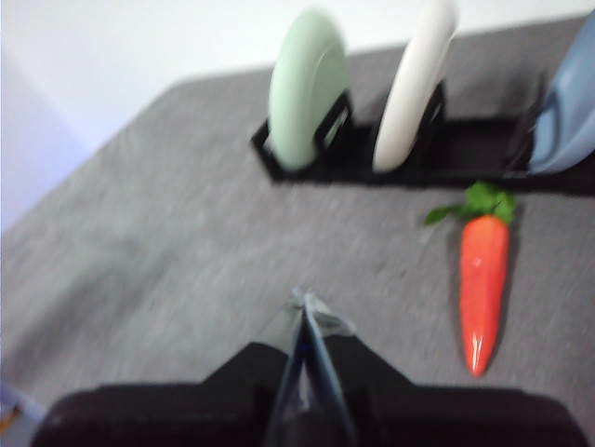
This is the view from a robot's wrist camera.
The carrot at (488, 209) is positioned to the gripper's right.
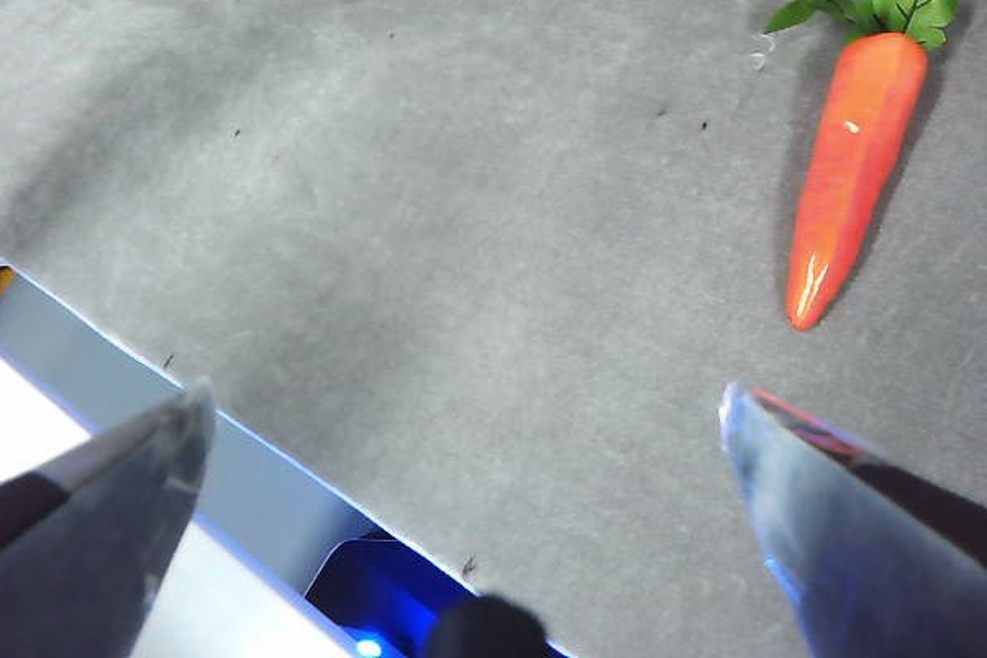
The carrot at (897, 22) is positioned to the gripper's right.
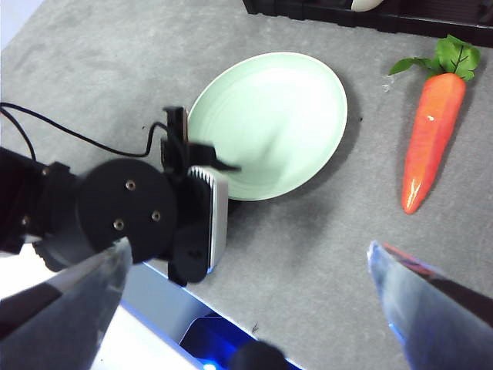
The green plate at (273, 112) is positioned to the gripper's right.
